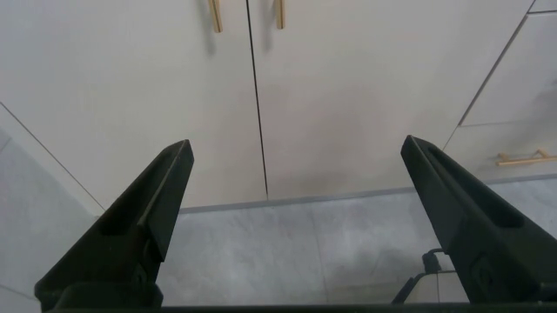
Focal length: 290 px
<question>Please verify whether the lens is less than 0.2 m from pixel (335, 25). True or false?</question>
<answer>false</answer>
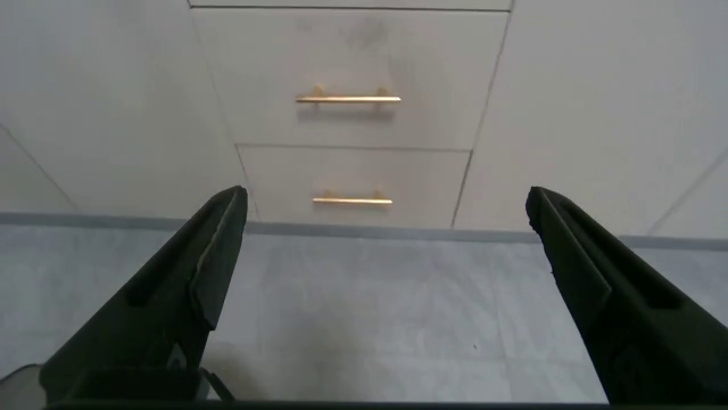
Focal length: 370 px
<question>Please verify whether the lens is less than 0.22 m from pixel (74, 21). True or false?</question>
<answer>false</answer>
